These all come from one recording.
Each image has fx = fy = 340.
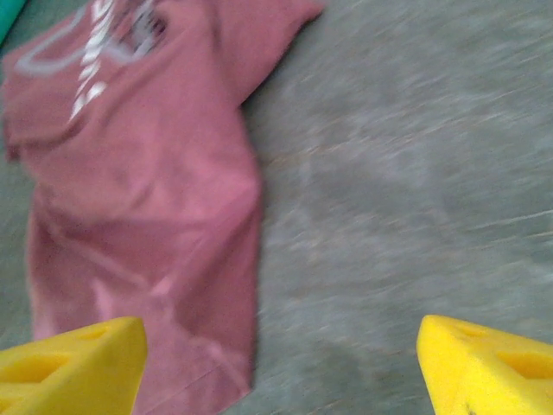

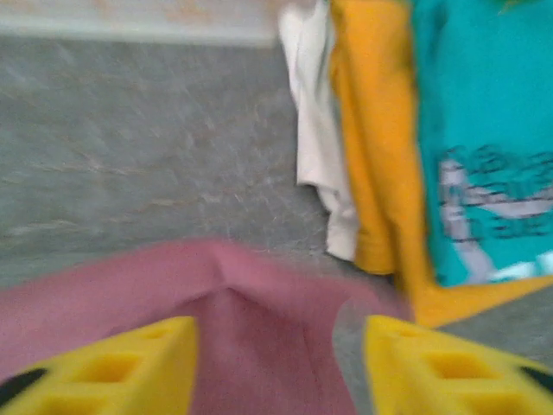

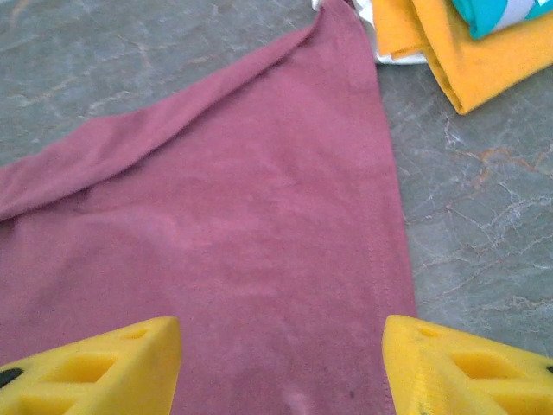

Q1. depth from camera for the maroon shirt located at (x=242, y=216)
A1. approximately 21.5 cm

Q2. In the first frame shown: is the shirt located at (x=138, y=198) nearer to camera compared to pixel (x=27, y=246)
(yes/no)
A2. yes

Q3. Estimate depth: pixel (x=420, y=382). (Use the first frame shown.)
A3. approximately 16.1 cm

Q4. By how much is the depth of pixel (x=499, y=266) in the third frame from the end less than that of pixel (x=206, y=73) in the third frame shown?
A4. 9.0 cm

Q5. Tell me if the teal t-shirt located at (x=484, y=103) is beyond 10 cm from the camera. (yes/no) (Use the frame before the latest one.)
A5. yes

